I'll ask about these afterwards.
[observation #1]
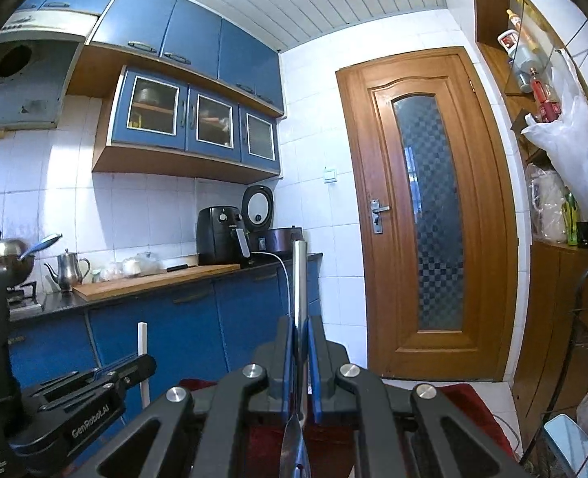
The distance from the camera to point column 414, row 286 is 117.6 centimetres.
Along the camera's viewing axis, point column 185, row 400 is 5.9 centimetres out.
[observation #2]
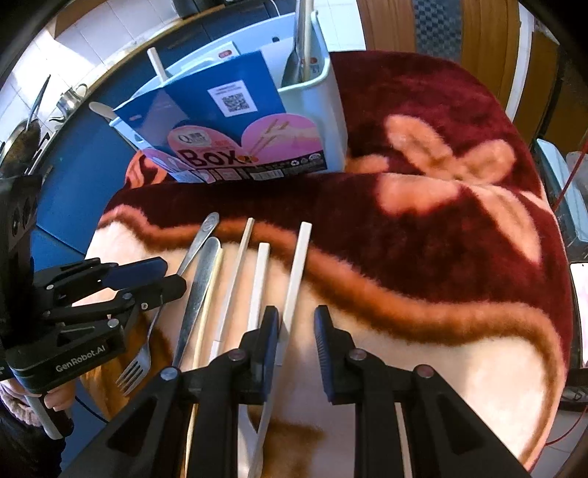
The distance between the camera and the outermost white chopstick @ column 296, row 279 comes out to 13.1 centimetres.
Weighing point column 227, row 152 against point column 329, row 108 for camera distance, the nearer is point column 329, row 108.
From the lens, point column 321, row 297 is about 12.7 centimetres away.
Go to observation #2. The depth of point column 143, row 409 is 4.6 centimetres.
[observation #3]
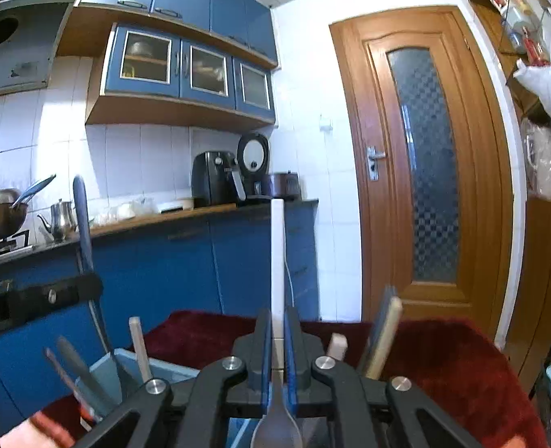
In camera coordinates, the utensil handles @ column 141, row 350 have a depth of 13.7 centimetres.
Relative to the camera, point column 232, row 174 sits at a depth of 112.8 centimetres.
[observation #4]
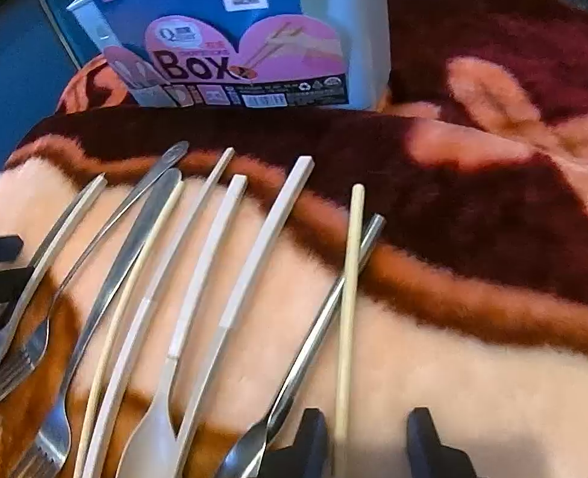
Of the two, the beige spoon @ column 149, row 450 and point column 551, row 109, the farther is point column 551, row 109.
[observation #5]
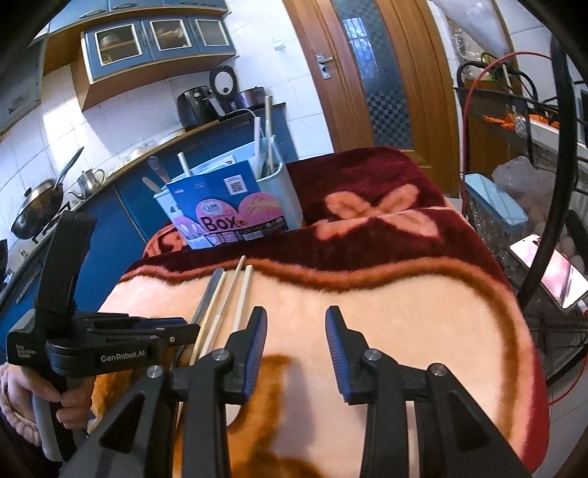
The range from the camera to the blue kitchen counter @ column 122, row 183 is 59.5 centimetres.
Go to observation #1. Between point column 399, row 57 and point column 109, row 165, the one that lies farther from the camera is point column 399, row 57.
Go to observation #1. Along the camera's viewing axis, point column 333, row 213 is 144.1 centimetres out.
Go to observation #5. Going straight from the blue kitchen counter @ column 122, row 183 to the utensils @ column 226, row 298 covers 72.6 centimetres.
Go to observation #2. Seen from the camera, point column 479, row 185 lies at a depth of 12.7 centimetres.
